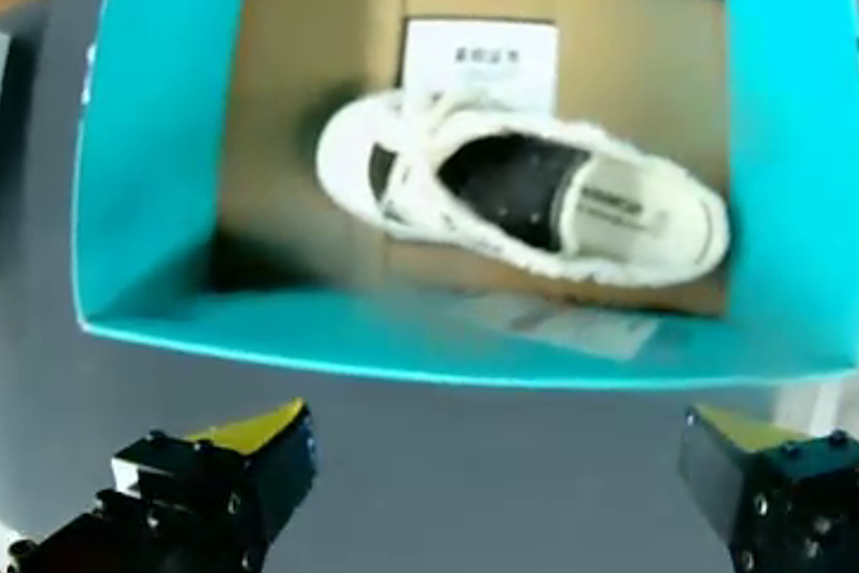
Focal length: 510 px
Q: For a two-finger grasp, how wide is the shoe?
A: The shoe measures 0.075 metres across.
Q: Which is the more distant of the white card at (505, 60) and the shoe?
A: Of the white card at (505, 60) and the shoe, the more distant from the viewpoint is the white card.
